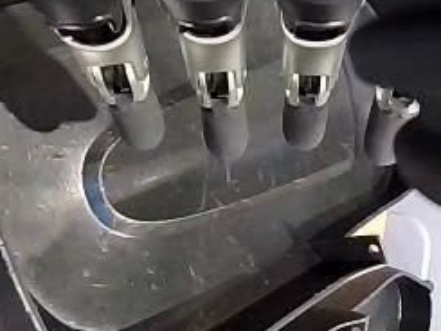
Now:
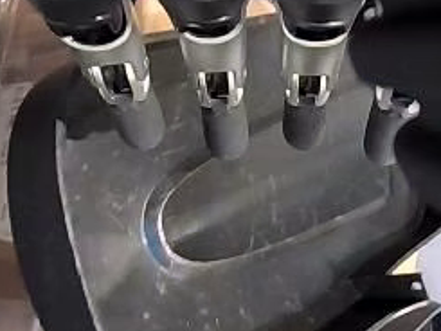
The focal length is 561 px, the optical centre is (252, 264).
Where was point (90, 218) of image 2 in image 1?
[22, 170]
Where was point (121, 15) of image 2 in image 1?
on the gripper
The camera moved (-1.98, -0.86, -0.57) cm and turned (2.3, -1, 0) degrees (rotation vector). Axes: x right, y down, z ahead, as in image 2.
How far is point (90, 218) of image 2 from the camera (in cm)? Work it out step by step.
Match in image 1: (22, 170)
Lens distortion: small
Corrected for the turn = (22, 170) rotated by (-2.3, 1, 0) degrees = (35, 194)
Shift in x = 35 - 90 = -55 px
Pixels from centre = 35 - 252 = -217 px
Depth = (focal length * move right - pixels from centre * move ahead) / shift = (561 * (-1.98) - (-217) * (-0.57)) / (-55) = (-1110.78 - 123.69) / (-55) = -1234.47 / (-55) = 22.4 cm
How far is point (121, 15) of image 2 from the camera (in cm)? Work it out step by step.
Match in image 1: it moves with the camera, so can't triangulate
Estimated depth ≈ 11.6 cm
